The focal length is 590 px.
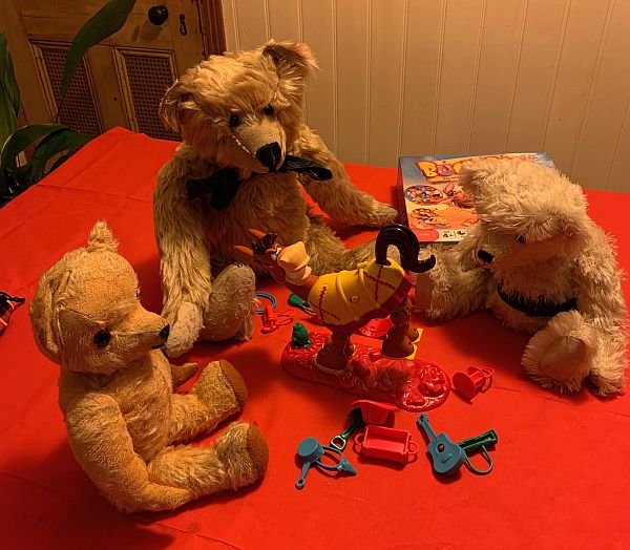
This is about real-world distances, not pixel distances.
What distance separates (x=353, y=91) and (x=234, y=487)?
3.72ft

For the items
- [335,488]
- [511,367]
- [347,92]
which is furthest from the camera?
[347,92]

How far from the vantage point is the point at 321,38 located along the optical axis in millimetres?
1488

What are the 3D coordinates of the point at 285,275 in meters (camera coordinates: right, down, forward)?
(-0.04, 0.00, 0.77)

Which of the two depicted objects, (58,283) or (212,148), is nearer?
(58,283)

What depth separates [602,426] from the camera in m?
0.79

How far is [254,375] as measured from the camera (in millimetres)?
889

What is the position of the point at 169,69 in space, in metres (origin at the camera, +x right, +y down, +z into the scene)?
(-0.44, -0.62, 1.79)

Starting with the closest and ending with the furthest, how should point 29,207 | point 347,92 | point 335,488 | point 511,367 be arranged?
point 335,488 → point 511,367 → point 29,207 → point 347,92

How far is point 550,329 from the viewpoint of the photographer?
0.82 m

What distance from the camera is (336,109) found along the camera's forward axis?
1.59 meters

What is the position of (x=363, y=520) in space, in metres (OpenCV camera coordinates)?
(0.06, 0.29, 0.69)

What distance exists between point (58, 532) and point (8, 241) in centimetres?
72

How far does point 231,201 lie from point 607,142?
1075mm

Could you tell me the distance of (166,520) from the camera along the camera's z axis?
2.32 feet

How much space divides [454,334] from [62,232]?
83cm

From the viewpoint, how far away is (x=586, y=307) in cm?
85

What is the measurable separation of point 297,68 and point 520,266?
1.50 feet

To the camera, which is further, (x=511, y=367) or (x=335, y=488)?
(x=511, y=367)

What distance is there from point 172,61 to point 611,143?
49.4 inches

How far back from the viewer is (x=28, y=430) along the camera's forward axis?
0.83 m

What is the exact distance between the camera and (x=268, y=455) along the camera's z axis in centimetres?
75

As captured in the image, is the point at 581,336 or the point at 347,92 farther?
the point at 347,92
